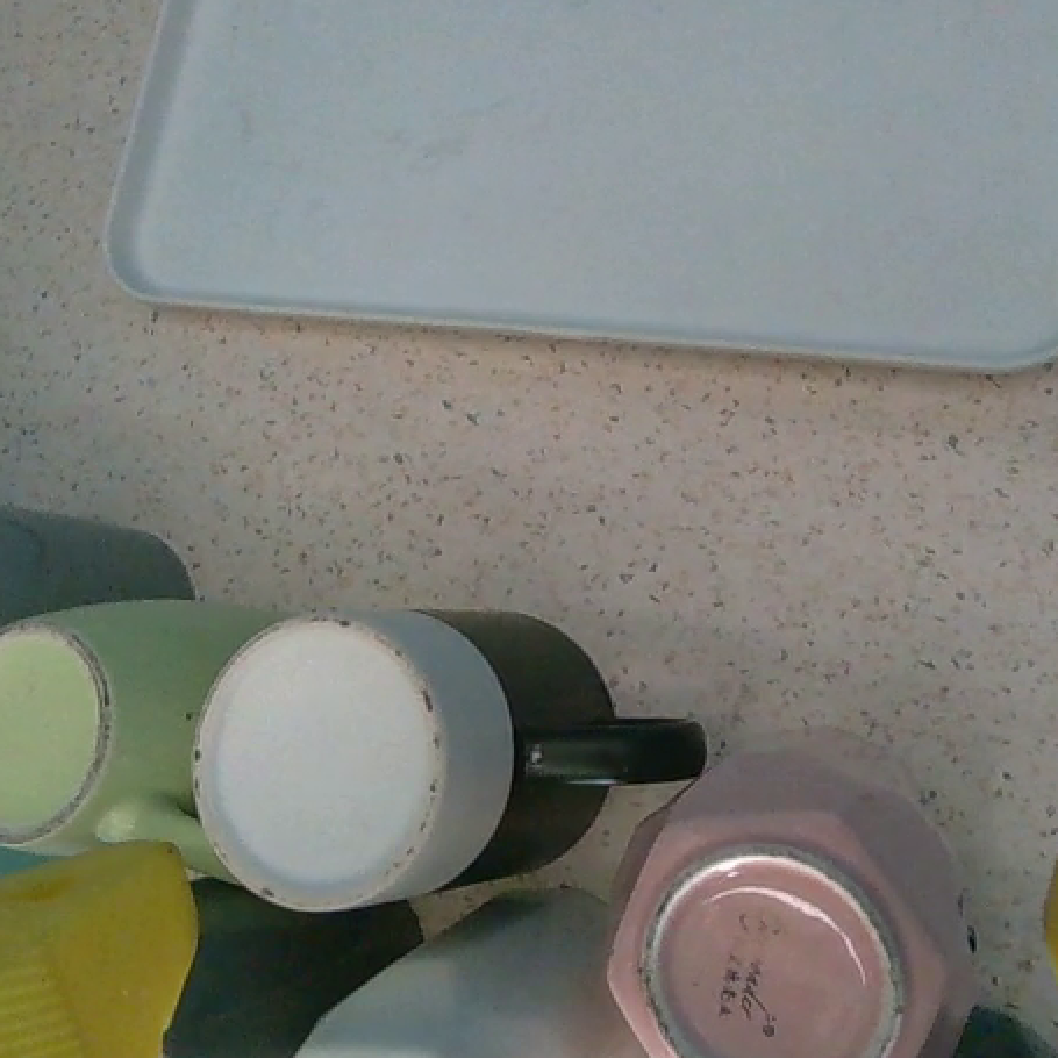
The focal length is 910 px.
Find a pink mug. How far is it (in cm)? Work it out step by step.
Location: (770, 970)
Opposite edges: (615, 918), (961, 918)
Size in pixels = 961 - 615 = 346 px
Actual size ≈ 6.8 cm
Depth = focal length × actual size / size in pixels = 910 × 6.8 / 346 = 17.9 cm
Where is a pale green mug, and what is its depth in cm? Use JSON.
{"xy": [29, 731], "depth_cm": 23.3}
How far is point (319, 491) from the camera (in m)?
0.340
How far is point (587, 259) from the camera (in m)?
0.321
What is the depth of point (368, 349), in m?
0.344
